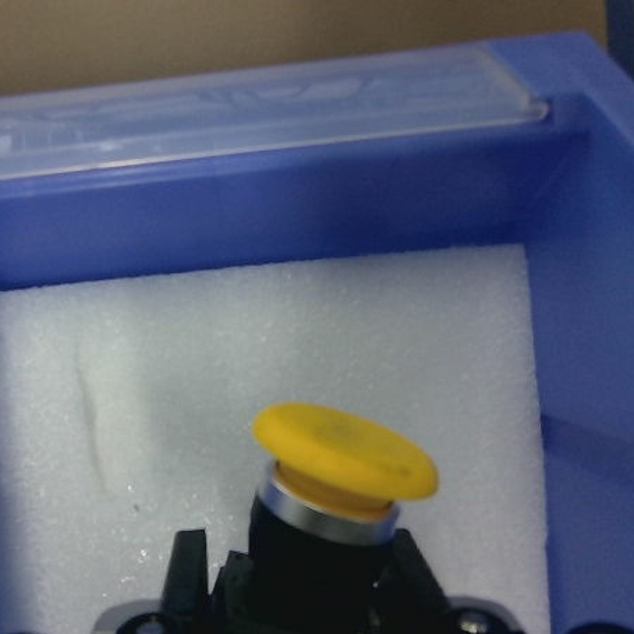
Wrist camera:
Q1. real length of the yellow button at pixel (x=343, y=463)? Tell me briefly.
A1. 3.7 centimeters.

